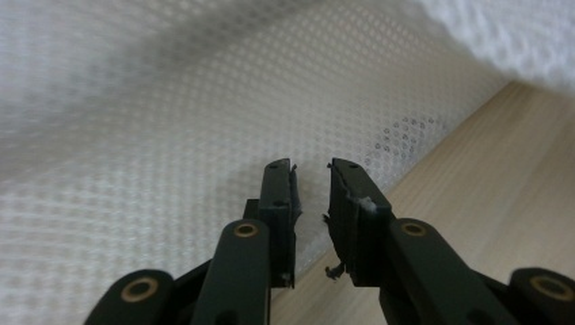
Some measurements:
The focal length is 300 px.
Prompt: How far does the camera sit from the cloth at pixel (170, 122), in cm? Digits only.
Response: 13.5

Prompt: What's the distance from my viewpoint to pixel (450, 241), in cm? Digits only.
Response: 13.1

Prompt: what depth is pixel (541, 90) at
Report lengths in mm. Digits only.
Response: 167

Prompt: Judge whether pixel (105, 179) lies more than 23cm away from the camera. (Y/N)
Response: N

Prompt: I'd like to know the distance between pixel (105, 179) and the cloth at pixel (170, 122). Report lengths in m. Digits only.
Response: 0.036

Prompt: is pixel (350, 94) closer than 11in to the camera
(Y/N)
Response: Y

